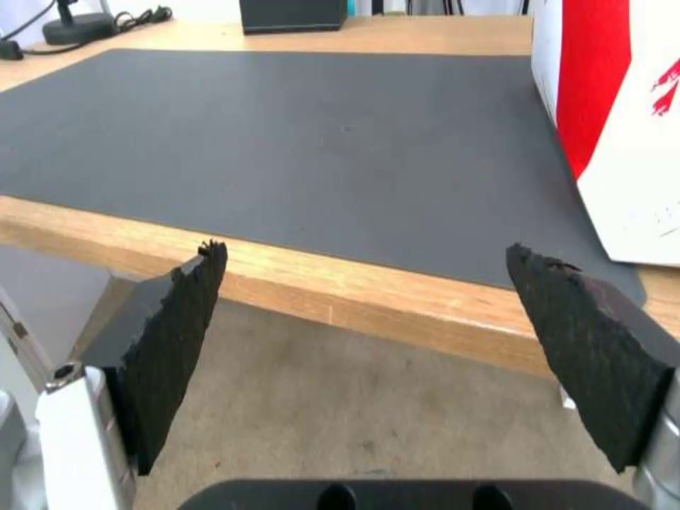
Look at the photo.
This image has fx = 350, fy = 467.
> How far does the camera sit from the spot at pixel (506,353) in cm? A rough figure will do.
17 cm
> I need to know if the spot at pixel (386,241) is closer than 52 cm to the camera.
yes
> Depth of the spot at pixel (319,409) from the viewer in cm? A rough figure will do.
106 cm
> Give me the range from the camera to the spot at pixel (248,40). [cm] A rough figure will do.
62 cm
